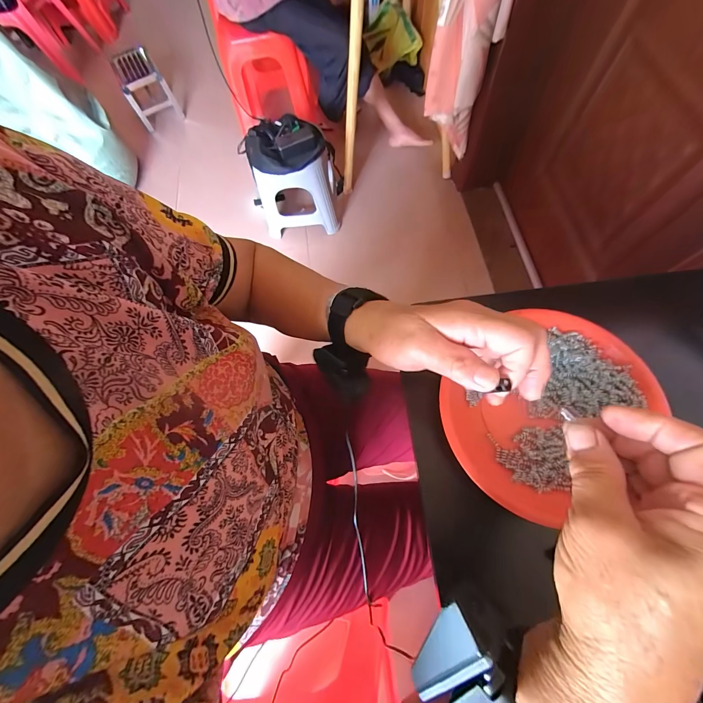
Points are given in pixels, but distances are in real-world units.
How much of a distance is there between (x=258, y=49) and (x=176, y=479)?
1.48 meters

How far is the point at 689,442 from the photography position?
147 mm

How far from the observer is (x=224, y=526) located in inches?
8.71

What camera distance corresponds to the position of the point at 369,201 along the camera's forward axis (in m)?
1.68

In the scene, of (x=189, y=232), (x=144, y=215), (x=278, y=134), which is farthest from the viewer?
(x=278, y=134)

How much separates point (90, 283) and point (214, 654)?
25.9cm

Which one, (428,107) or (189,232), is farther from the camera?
(428,107)

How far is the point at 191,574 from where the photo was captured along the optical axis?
0.647 feet

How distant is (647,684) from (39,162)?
0.38 metres

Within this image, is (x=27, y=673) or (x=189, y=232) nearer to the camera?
(x=27, y=673)

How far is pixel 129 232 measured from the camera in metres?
0.21

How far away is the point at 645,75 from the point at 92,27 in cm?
273.4

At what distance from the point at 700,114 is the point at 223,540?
3.580 ft

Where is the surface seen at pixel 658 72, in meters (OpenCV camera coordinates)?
(0.679, -0.617, 0.675)

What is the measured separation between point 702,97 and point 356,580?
1.09 m

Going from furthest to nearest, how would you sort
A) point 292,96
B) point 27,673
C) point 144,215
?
point 292,96, point 144,215, point 27,673

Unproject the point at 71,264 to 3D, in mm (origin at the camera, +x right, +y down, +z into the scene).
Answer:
(-162, -50, 178)

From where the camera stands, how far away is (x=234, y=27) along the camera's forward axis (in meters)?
1.03

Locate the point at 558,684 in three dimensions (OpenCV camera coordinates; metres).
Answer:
(0.094, 0.151, 0.139)

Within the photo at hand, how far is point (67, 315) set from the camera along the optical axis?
0.565ft

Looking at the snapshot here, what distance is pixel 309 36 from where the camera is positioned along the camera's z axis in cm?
107.2

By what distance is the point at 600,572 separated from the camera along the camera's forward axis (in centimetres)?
13.8

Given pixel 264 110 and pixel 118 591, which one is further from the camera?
pixel 264 110
